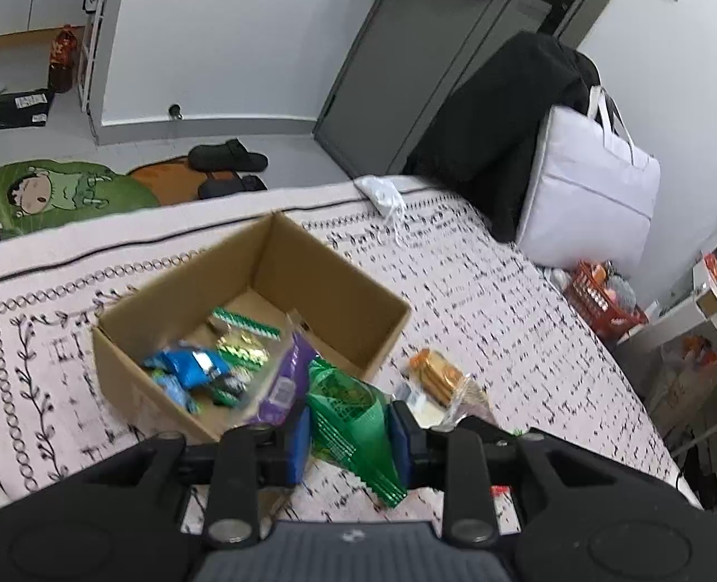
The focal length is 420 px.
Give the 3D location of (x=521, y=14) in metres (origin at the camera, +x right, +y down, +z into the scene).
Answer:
(0.492, -0.841, 0.971)

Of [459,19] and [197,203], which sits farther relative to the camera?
[459,19]

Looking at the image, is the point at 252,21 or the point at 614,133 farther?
the point at 252,21

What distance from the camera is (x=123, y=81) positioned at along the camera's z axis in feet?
3.381

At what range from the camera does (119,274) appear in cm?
35.5

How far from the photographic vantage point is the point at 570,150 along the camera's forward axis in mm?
622

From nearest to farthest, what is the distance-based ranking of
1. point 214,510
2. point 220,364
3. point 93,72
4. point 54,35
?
point 214,510
point 220,364
point 93,72
point 54,35

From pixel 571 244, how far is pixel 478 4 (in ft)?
2.997

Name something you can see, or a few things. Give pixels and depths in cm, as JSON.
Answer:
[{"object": "open cardboard box", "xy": [357, 330], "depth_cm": 37.9}, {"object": "blue packet", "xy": [190, 367], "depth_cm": 28.0}, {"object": "green snack packet", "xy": [354, 419], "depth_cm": 13.6}, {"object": "purple packet", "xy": [287, 380], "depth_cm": 30.7}, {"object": "patterned white cloth", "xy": [495, 297], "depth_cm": 57.2}]

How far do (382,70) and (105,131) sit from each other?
3.314ft

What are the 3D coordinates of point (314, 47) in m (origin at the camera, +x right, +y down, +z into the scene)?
(-0.161, -0.928, 1.373)

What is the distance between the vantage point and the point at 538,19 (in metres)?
0.939

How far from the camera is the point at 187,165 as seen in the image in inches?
48.36

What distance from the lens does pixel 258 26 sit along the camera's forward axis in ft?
3.823

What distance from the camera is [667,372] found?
774mm

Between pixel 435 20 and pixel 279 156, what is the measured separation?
77.6cm

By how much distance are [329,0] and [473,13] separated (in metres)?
0.515

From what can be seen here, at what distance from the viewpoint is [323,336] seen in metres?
0.399
